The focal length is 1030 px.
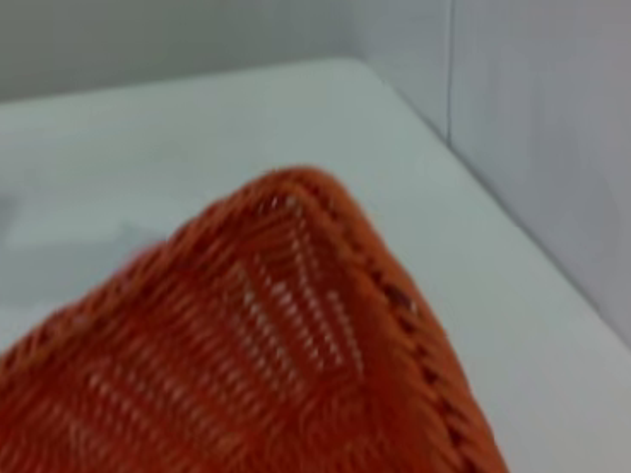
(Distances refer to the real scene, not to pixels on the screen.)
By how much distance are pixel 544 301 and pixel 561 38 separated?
14.2 cm

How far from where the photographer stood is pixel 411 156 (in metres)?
0.73

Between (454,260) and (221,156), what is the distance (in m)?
0.21

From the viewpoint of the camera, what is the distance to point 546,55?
0.55m

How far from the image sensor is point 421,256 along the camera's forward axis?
2.021ft

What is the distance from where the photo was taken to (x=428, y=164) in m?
0.72

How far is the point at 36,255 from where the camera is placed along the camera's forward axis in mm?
646

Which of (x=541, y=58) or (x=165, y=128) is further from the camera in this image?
(x=165, y=128)

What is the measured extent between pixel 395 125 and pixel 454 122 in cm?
7.6

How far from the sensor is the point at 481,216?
650mm

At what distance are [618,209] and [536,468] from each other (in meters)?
0.13

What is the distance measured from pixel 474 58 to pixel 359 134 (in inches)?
5.37

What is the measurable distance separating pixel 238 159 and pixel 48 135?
158mm

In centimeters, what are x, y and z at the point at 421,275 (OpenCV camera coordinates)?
(6.1, 2.3, 59.9)

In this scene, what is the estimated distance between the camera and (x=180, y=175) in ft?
2.37

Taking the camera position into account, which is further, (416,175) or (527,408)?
(416,175)

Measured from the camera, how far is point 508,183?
63.4cm

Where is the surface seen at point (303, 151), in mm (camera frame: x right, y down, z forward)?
(-9, -62, 746)

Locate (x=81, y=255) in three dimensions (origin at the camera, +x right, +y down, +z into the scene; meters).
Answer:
(-0.146, 0.012, 0.643)

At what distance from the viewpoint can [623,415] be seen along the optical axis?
49.2cm
